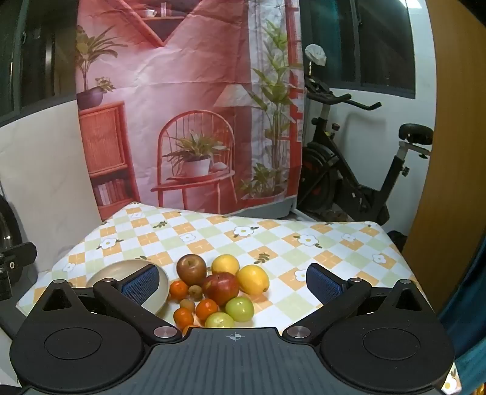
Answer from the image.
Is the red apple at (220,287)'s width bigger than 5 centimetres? Yes
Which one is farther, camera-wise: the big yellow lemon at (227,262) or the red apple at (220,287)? The big yellow lemon
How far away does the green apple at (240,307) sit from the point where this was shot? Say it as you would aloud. Thirty-five centimetres
